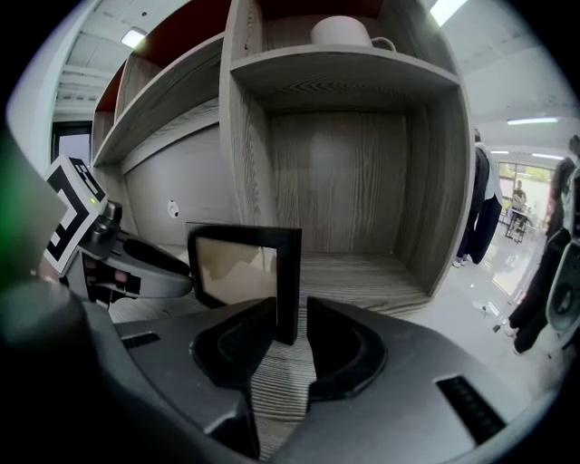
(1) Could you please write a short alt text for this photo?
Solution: A robot gripper holds a dark-framed object in front of a grey wood-grain shelving unit in a bright indoor space.
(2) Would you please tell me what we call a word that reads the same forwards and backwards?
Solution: A palindrome
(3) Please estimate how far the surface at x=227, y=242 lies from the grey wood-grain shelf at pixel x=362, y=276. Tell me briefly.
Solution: Approximately 19.8 centimetres.
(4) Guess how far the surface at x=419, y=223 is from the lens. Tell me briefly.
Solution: Estimated at 16.9 centimetres.
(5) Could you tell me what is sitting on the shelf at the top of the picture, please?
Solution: It is a white mug with a handle.
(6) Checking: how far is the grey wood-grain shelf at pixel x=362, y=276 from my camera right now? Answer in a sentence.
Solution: It's 19.6 centimetres away.
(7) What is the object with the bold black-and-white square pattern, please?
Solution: A printed visual marker
